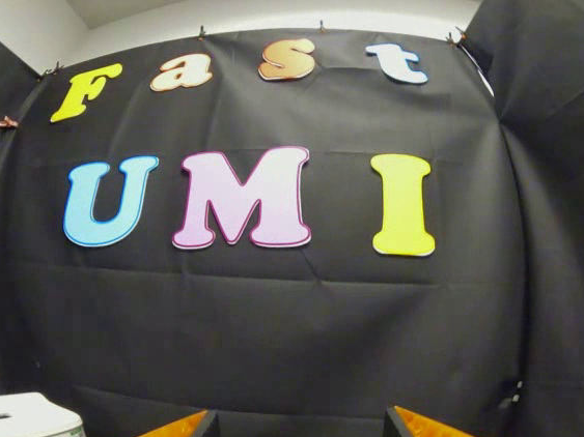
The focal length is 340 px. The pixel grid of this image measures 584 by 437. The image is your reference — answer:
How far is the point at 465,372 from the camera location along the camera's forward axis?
0.66 meters

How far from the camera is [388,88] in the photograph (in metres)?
1.05

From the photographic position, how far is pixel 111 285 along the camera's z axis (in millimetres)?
823

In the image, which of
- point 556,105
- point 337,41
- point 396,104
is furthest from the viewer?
point 337,41

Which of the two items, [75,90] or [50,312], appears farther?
[75,90]

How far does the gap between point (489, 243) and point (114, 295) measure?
100.8 centimetres

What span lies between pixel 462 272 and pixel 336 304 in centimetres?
33.1

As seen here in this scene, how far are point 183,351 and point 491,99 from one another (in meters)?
1.35

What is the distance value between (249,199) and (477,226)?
0.61 meters

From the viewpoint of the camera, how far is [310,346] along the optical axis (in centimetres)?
71.9

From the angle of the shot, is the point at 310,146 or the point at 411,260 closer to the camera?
the point at 411,260

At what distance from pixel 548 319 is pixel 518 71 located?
2.993ft

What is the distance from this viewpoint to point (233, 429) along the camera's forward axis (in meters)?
0.64

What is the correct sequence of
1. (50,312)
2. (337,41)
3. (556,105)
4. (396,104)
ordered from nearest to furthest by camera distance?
(556,105), (50,312), (396,104), (337,41)

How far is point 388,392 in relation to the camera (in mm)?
655

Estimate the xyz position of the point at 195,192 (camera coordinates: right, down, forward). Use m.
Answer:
(-0.267, -0.090, 0.922)

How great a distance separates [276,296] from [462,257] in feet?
1.57

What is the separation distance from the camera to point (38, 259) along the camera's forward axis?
0.88 m

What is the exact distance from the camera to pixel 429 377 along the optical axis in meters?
0.66

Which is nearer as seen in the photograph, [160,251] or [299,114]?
[160,251]

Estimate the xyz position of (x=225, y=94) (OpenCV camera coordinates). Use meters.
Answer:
(-0.226, -0.493, 1.084)

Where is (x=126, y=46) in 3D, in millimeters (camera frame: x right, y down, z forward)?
(-836, -1054, 1372)

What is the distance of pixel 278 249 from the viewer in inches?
32.59
